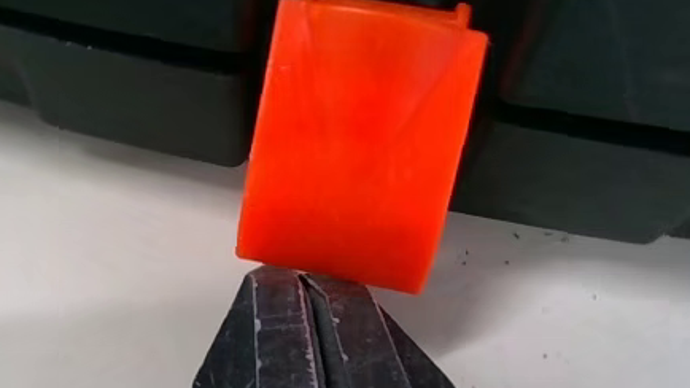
1. How far is the black tool case at column 112, row 10 to the orange plastic latch at column 369, row 89?
Roughly 37 mm.
2. For my lab report, what is the width of the orange plastic latch?
Best guess: 26 mm.
3. What's the z-distance of the black tool case from the camera?
The depth is 86 mm.
4. Along the viewing direction, how far away is the orange plastic latch?
Around 78 mm.
